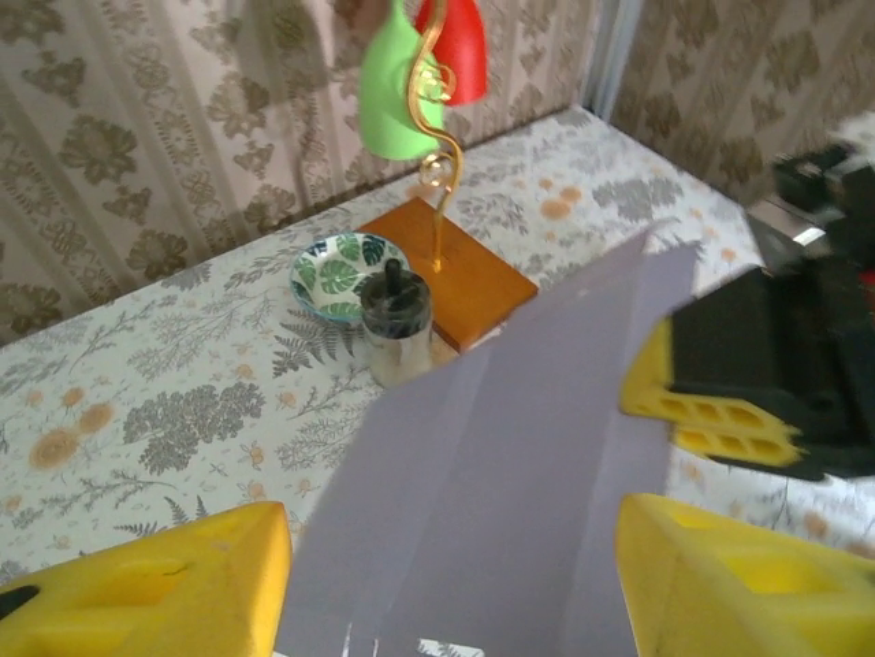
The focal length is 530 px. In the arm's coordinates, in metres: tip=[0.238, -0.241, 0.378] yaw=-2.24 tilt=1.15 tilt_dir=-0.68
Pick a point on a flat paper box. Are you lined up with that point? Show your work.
Flat paper box: at (506, 452)
Going straight down, the gripper lands: below the image
Gap right in the image ≈ 0.029 m
Gap up in the image ≈ 0.079 m
Image right, in the arm's axes = (cos(yaw), sin(yaw)) = (cos(-2.24), sin(-2.24)) = (-0.620, -0.784)
Image up, in the arm's axes = (-sin(yaw), cos(yaw)) = (0.784, -0.620)
Move = gap right × image right + gap up × image up = 0.029 × (-0.620, -0.784) + 0.079 × (0.784, -0.620) = (0.044, -0.072) m
Goal = tip + move = (0.238, -0.241) + (0.044, -0.072) = (0.282, -0.313) m
Distance to move = √(0.044² + (-0.072)²) = 0.084 m
Lined up (within 0.02 m)? 0.084 ≥ 0.02, so no
